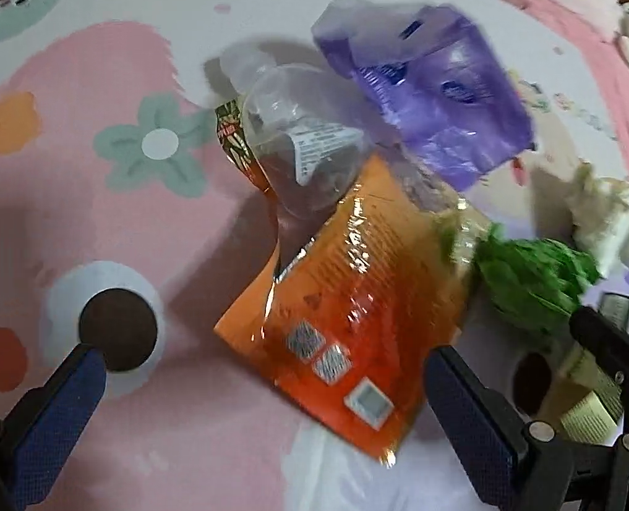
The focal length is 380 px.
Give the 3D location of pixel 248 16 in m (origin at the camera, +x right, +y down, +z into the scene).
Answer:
(-0.042, -0.171, 0.233)

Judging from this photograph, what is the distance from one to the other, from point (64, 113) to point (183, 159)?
0.087 meters

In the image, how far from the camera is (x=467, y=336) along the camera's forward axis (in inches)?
7.96

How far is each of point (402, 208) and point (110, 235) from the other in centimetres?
14.3

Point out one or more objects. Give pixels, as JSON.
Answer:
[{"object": "clear plastic wrapper", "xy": [299, 133]}]

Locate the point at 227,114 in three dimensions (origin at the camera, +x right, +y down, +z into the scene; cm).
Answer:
(-4.8, -8.1, 20.3)

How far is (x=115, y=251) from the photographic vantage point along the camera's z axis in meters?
0.169

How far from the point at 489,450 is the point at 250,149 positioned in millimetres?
174

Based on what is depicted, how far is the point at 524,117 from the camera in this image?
0.662 feet

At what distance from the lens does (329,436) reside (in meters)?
0.171

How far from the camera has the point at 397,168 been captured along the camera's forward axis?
0.601 ft

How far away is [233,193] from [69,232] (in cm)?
8.9

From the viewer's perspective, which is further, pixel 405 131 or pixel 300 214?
pixel 405 131

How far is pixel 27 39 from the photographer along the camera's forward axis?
18.7 cm

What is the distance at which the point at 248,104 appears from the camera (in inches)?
7.71

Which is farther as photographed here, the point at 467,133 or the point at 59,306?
the point at 467,133

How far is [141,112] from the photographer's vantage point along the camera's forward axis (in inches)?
7.58

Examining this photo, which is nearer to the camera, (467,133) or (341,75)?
(341,75)
